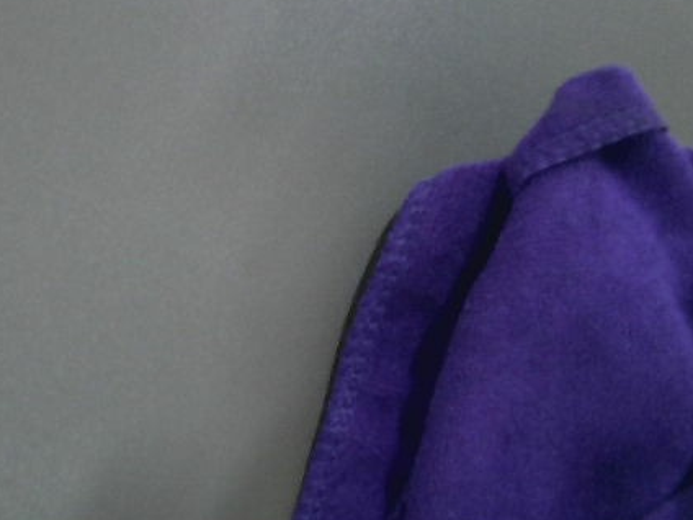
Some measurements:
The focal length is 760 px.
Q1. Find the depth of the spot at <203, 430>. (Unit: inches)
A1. About 6.6 inches from the camera.

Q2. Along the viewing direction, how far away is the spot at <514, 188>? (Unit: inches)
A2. It's roughly 6.6 inches from the lens.

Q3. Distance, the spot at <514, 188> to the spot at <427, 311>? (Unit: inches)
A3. Roughly 1.3 inches in a straight line.

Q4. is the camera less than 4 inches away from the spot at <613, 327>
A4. No.

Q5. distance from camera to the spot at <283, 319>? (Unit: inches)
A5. It's 6.9 inches away.

